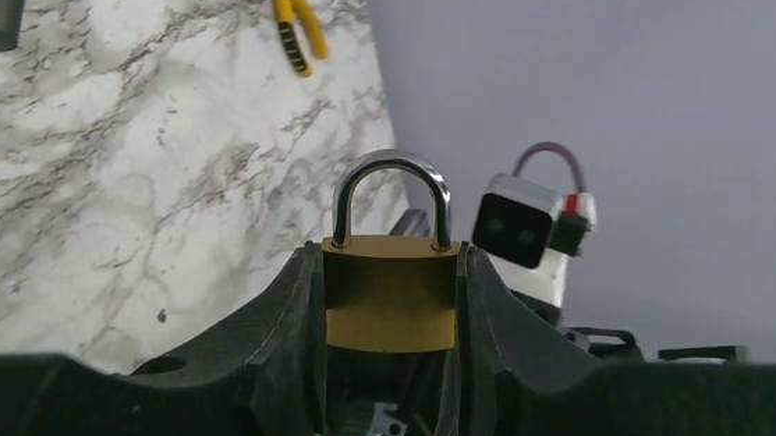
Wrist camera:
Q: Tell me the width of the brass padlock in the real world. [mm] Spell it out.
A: thirty-five millimetres
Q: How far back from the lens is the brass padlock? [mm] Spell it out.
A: one hundred thirty-nine millimetres
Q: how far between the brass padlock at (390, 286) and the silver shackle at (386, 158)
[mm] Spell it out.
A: thirty-two millimetres
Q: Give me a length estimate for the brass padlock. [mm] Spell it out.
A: fifty-four millimetres
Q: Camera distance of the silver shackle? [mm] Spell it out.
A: one hundred thirty-six millimetres
